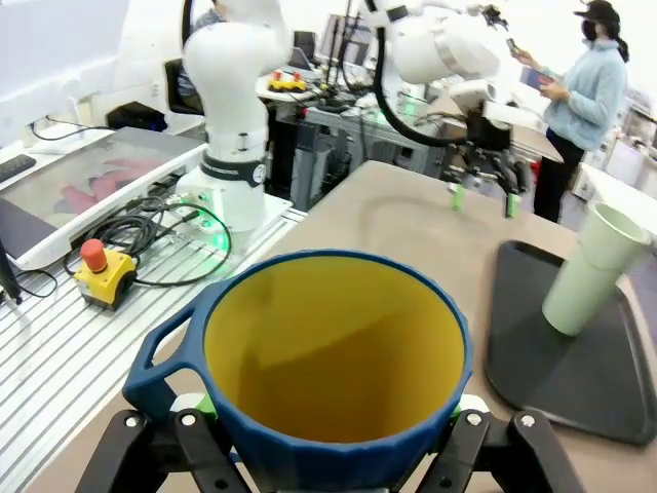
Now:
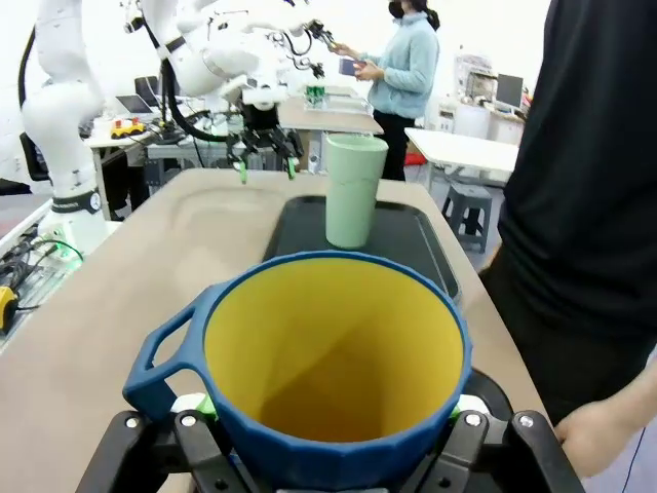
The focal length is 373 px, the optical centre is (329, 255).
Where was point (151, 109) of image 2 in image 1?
[310, 66]
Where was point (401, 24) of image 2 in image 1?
[592, 47]
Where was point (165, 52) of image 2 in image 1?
[383, 20]
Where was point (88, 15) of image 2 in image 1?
out of view
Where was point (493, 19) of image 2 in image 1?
out of view
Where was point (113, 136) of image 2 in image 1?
[270, 87]
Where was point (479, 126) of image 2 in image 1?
[630, 169]
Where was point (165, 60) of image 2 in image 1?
[381, 29]
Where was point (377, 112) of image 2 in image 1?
[552, 133]
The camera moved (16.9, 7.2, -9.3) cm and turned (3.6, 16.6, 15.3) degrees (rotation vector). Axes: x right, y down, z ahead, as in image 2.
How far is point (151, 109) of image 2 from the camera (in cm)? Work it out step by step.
Match in image 1: (310, 66)
Lens distortion: too large to triangulate
Depth: about 235.9 cm
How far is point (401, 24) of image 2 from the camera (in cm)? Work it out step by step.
Match in image 1: (592, 47)
Lens distortion: too large to triangulate
Depth: about 165.3 cm
